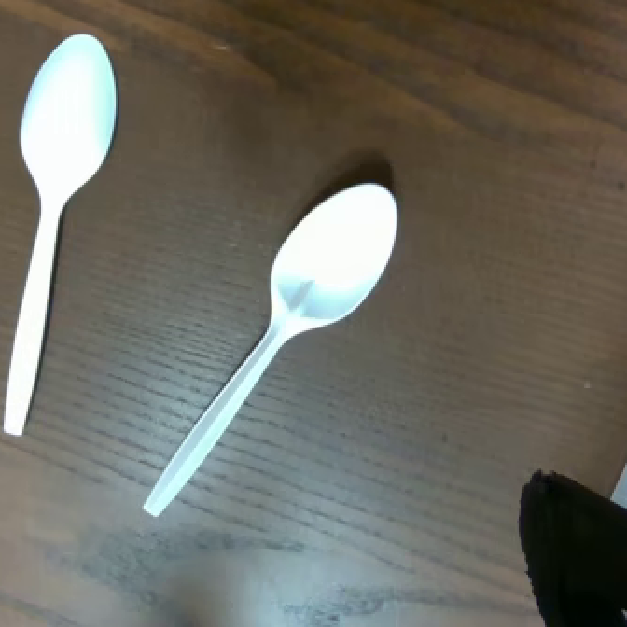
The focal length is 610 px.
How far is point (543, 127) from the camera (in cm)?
22.5
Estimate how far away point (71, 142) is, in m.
0.240
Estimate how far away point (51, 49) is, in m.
0.239
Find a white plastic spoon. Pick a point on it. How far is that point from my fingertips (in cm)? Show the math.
Where the fingertips would meet: pixel (225, 507), depth: about 9.5 cm
White plastic spoon: pixel (334, 252), depth: about 22.8 cm
Forward = object depth - fingertip depth = 22.8 - 9.5 = 13.3 cm
Right of the fingertips: about 4.0 cm
Down from the fingertips: about -4.9 cm
Total distance = sqrt(forward^2 + right^2 + down^2) = sqrt(13.3^2 + 4.0^2 + (-4.9)^2) = 14.7 cm
